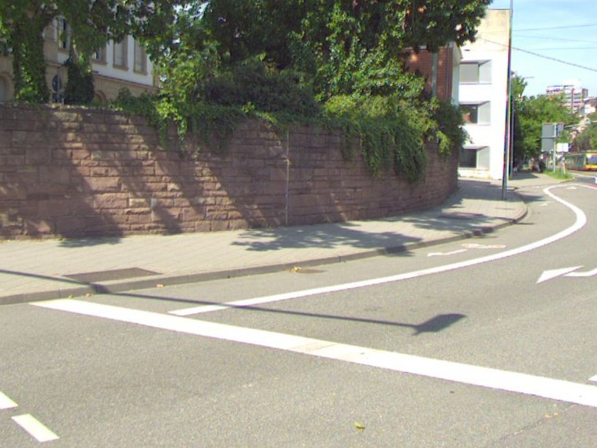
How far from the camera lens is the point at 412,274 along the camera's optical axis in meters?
11.3

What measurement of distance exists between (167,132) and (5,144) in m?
3.22

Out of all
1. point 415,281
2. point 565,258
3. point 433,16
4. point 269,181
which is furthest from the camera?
point 433,16

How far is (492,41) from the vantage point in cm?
6285

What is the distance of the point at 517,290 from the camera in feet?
32.4

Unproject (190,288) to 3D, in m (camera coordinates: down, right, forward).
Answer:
(0.79, -1.40, 9.56)

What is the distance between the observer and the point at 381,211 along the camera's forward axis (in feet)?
67.7

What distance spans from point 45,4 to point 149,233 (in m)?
4.54

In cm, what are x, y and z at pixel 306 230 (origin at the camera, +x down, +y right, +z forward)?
(12, 13, 1635)

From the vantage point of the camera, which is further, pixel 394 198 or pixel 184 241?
pixel 394 198

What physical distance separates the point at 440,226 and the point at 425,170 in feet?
14.0

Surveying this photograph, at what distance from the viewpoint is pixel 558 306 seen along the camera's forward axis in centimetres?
884

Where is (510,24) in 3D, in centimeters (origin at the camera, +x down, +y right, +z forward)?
(-1572, 1713, 6235)

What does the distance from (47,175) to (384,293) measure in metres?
6.68

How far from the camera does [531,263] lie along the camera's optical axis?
12591 millimetres

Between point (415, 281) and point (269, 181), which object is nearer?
point (415, 281)

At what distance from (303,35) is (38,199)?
16.0 m

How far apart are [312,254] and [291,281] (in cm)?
233

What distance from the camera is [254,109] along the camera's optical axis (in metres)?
15.9

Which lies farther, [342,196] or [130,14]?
[342,196]

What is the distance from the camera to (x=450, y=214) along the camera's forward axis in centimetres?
2236

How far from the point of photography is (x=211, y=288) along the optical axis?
9.59 m

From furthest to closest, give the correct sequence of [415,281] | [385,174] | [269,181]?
[385,174] > [269,181] > [415,281]
